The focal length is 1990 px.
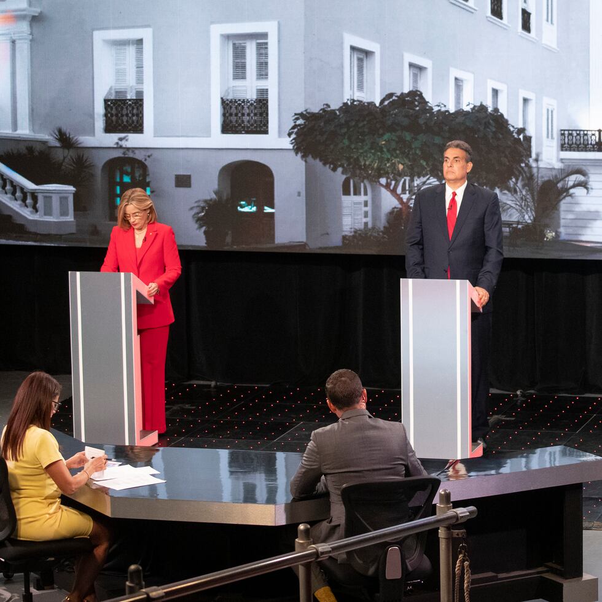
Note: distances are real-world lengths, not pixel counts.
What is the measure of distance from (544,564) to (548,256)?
5497 millimetres

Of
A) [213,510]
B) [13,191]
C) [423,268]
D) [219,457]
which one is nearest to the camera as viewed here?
[213,510]

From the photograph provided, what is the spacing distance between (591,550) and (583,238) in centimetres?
460

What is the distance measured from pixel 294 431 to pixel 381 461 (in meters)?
6.02

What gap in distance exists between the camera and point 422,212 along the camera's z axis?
963cm

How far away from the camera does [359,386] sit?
21.9ft

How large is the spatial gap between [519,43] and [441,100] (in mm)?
655

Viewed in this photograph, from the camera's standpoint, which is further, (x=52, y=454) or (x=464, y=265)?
(x=464, y=265)

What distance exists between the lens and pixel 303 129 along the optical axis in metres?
14.3

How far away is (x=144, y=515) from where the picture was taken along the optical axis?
7.09 meters

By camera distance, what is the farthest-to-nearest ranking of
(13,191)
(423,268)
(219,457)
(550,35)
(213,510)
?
(13,191) > (550,35) > (423,268) > (219,457) > (213,510)

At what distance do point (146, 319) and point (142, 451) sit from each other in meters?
2.60

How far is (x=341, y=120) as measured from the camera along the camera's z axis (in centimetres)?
1406

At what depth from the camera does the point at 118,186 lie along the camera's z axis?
15.3 meters

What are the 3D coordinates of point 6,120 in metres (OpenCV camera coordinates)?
(-2.37, -1.45, 15.99)

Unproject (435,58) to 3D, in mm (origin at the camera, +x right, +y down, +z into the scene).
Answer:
(926, -1672, 13713)

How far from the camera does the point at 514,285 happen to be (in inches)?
571

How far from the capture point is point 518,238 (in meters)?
13.4

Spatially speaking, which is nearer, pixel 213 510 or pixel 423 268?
pixel 213 510

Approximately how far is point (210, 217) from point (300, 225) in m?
0.83

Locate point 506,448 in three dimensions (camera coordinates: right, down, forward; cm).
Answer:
(118, 85, 1145)

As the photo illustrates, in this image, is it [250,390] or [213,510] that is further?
[250,390]

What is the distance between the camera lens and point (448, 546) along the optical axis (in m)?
5.95
